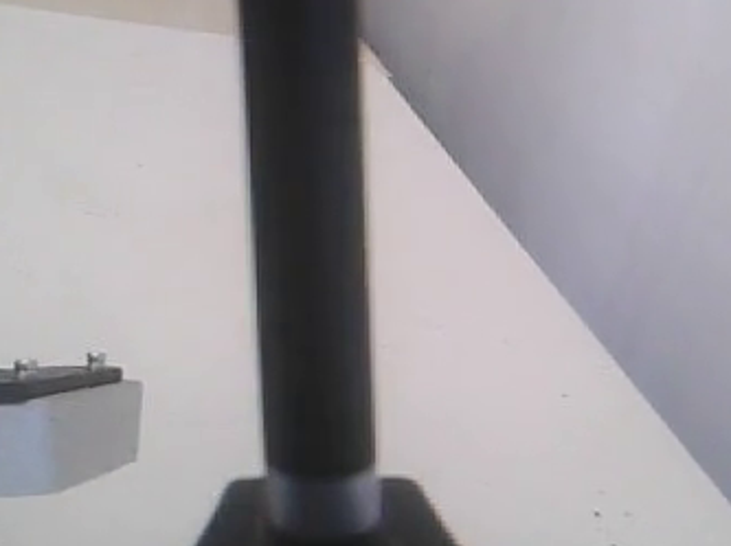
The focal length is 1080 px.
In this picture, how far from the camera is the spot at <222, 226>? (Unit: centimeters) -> 68 cm
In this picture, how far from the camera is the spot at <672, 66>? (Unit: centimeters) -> 76 cm
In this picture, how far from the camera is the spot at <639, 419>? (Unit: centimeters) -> 59 cm
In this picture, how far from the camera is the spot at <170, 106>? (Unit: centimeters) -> 84 cm
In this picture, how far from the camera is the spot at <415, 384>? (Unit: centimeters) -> 57 cm
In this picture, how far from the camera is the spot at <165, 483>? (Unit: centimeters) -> 45 cm
